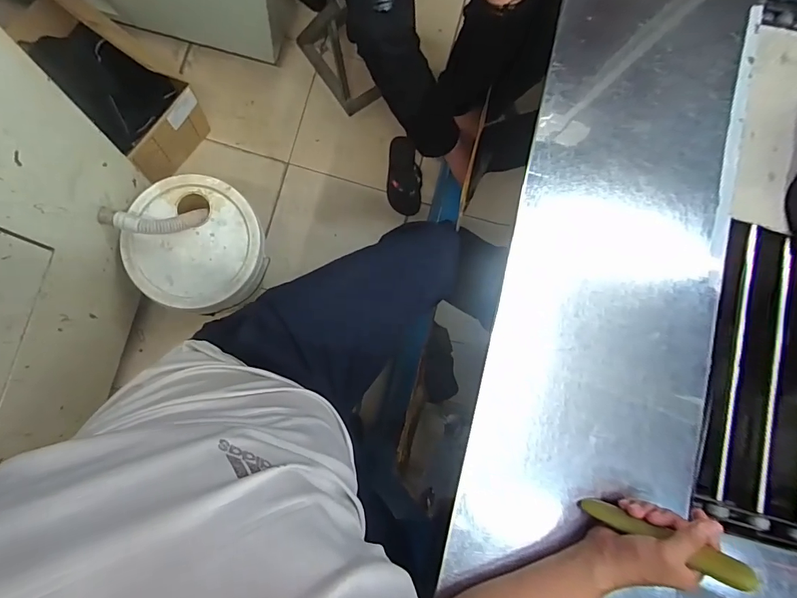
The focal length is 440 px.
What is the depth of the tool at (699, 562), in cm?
50.8
